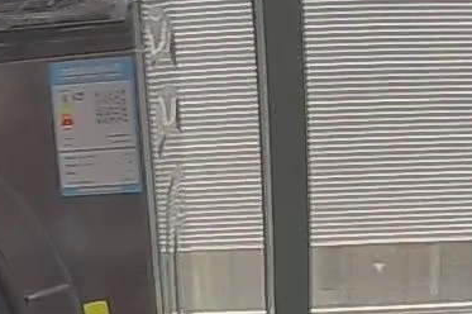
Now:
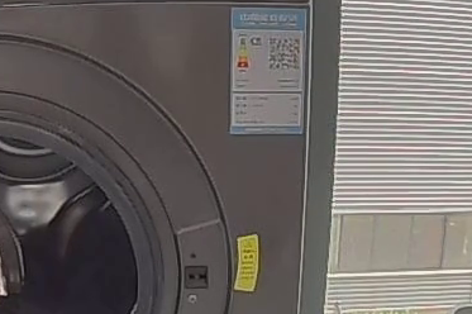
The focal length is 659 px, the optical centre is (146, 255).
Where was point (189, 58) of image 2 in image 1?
[15, 120]
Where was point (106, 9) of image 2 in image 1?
out of view
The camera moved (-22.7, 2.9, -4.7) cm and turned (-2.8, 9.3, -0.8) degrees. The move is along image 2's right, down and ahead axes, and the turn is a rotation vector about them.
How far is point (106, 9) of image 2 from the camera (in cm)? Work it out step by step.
Same point in image 1: out of view, so can't triangulate
Estimated depth ≈ 52.9 cm
